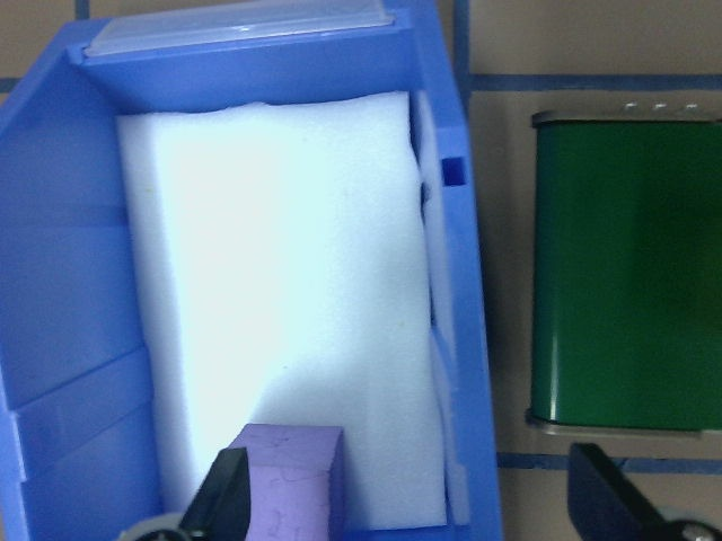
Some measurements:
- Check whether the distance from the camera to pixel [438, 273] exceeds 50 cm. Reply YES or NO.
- NO
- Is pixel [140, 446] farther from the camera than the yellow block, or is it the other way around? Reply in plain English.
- I can't see the yellow block here.
